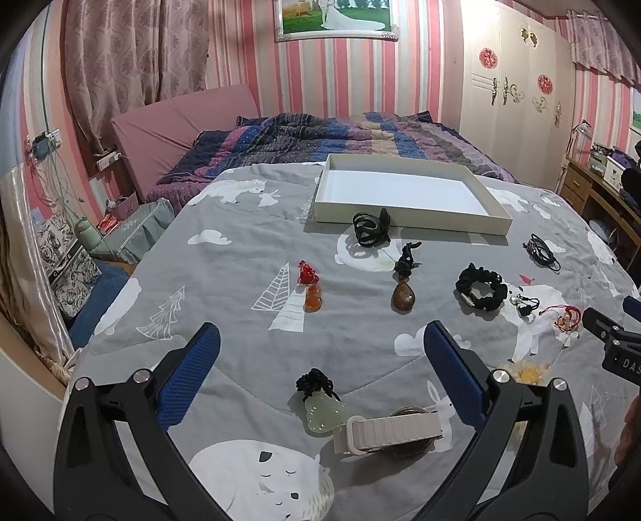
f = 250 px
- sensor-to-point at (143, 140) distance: 1115 mm
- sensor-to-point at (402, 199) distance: 429 mm
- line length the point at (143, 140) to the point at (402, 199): 1548 mm
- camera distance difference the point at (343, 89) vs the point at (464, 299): 2121 mm
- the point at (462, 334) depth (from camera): 216 mm
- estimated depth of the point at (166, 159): 1321 mm
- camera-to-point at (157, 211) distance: 1120 mm
